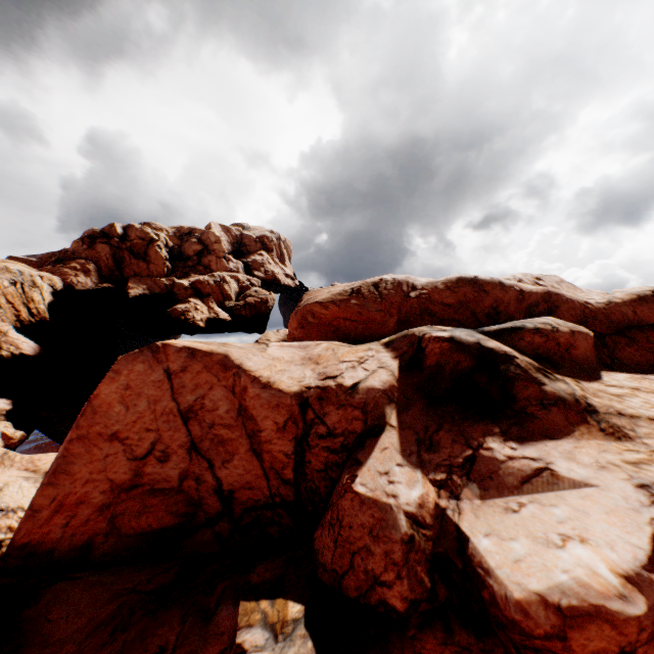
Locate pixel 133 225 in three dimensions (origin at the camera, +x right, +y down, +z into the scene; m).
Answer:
(-37.18, -19.52, 62.78)

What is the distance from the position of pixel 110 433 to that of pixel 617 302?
111 ft

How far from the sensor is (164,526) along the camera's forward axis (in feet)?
55.6

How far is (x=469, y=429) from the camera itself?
1559 cm

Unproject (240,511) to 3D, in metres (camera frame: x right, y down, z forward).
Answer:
(-4.67, 9.98, 17.69)

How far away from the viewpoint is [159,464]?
59.6 feet

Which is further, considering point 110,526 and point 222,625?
point 110,526

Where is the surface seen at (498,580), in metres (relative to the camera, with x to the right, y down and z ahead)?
(5.15, 7.64, 9.84)

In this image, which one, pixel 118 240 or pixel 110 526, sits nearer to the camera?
pixel 110 526

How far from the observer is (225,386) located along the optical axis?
62.3ft

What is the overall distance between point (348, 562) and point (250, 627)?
3.85 metres

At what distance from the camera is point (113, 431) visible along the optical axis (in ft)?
59.8

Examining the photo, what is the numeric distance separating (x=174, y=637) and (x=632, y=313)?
103ft

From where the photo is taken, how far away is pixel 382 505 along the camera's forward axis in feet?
40.6

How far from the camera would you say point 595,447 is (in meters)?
13.7

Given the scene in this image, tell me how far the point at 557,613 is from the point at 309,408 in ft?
38.3

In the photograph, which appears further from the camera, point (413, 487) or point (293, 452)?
point (293, 452)

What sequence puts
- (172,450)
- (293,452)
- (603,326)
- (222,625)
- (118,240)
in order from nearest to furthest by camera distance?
(222,625) → (293,452) → (172,450) → (603,326) → (118,240)

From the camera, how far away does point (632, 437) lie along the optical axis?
1388 cm

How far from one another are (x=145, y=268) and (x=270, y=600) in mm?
62757

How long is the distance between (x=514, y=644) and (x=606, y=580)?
3030 millimetres

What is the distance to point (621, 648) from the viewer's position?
8102 mm

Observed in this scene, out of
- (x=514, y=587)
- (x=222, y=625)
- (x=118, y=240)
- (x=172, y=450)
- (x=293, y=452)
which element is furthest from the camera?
(x=118, y=240)
